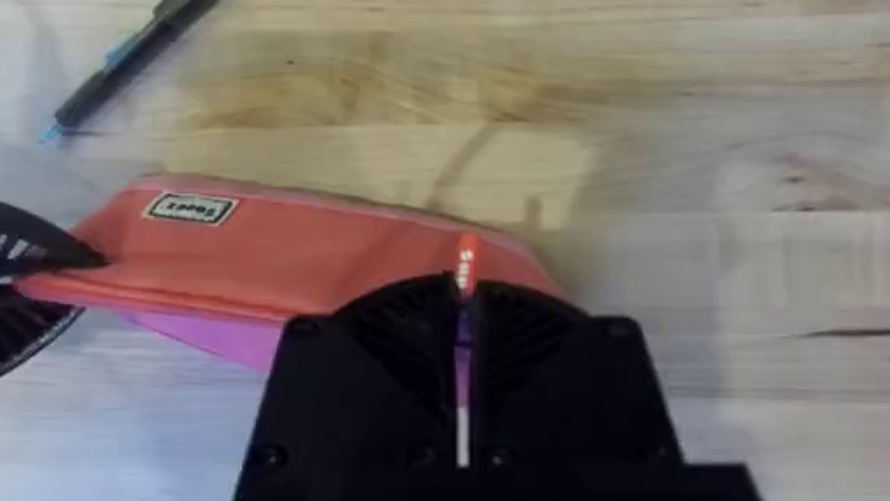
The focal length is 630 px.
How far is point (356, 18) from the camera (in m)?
0.313
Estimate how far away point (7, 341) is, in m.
0.237
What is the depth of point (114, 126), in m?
0.329
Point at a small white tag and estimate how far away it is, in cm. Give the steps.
Pixel: (190, 208)
Edges: (148, 203), (231, 213)
Apparent size = √((231 − 148)² + (213 − 203)²) = 84 px
True size ≈ 3.8 cm
Depth = focal length × true size ÷ apparent size = 630 × 3.8 ÷ 84 = 28.5 cm
